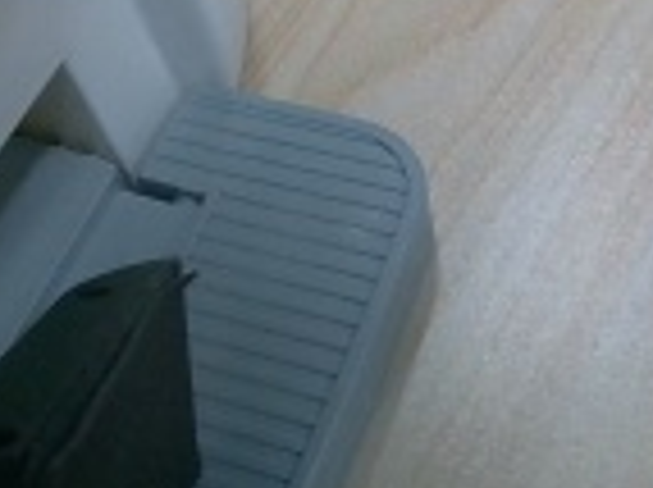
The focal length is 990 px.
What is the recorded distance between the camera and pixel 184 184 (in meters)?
0.129

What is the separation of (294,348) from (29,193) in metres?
0.040

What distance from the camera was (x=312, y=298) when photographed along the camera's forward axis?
118 mm

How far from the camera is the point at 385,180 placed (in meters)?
0.124

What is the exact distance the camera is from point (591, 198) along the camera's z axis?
12.8 centimetres

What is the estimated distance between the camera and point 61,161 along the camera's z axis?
129 millimetres

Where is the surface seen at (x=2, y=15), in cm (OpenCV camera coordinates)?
(-3.1, -2.2, 10.1)

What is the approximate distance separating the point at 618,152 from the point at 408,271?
0.115ft

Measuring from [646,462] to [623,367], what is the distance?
0.012 meters

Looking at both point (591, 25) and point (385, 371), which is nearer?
point (385, 371)

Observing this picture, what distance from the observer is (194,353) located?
117mm

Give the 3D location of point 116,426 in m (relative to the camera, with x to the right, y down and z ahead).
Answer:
(-0.016, 0.014, 0.076)

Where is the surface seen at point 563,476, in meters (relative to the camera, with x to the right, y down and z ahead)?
(0.027, 0.026, 0.108)

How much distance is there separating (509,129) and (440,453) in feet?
0.159

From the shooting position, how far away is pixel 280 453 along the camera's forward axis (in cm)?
11.0

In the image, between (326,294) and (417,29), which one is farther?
(417,29)

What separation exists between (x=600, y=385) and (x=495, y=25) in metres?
0.062

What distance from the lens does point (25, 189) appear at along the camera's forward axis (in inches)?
5.04

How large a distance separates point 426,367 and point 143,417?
4.7 cm

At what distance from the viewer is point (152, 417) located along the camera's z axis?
84 mm
